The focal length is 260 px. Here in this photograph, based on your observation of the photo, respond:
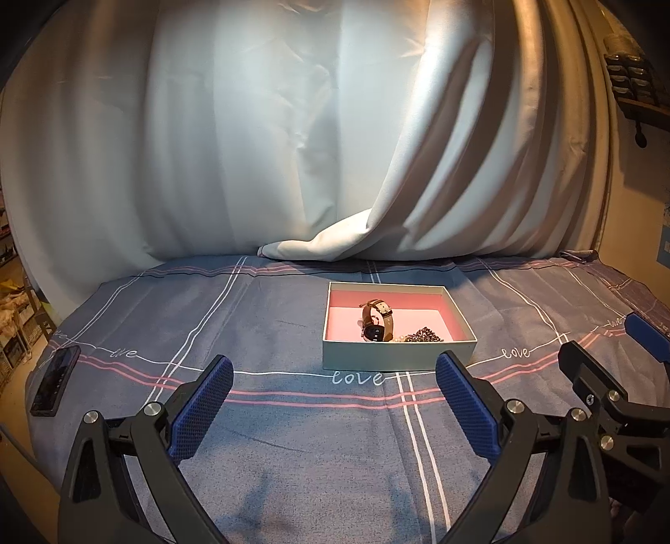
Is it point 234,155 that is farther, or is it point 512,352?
point 234,155

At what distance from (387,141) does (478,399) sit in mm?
439

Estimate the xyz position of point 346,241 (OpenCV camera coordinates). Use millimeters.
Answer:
(20, -73, 457)

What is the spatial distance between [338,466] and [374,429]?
57 millimetres

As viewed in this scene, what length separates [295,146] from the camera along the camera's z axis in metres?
0.473

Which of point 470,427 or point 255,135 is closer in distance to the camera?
point 470,427

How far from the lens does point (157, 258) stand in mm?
599

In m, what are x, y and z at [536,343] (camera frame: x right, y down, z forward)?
(0.330, 0.101, 0.317)

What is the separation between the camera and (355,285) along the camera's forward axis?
416 millimetres

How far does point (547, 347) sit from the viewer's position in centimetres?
30.0

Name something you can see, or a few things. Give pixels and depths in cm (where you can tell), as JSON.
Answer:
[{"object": "blue cloth", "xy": [293, 419], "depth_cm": 23.5}, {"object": "pink-lined box", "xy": [398, 356], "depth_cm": 29.3}, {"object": "brown-strap watch", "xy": [377, 322]}]

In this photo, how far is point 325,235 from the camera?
0.499 m

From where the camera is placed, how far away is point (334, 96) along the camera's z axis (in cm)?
36.9

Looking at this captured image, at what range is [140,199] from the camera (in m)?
0.446

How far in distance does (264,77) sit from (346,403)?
52.4 cm

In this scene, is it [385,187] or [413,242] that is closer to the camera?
[385,187]

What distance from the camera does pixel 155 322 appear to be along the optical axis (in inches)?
14.74

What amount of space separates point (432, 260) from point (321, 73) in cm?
48.0
